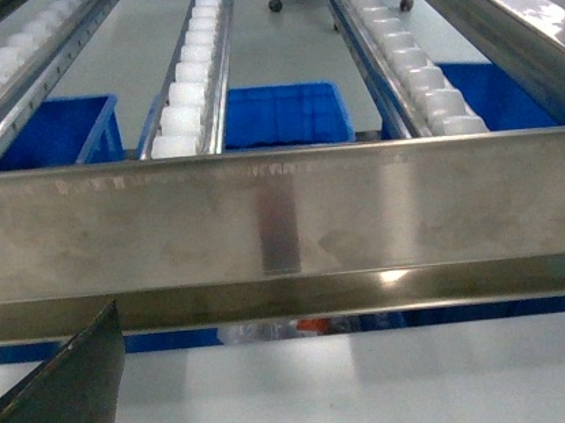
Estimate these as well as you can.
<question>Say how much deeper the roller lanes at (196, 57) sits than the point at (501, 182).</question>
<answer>Approximately 17.9 cm.</answer>
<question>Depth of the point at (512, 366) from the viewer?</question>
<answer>Approximately 33.2 cm.</answer>
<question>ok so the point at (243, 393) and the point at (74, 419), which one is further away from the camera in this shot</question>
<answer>The point at (243, 393).</answer>
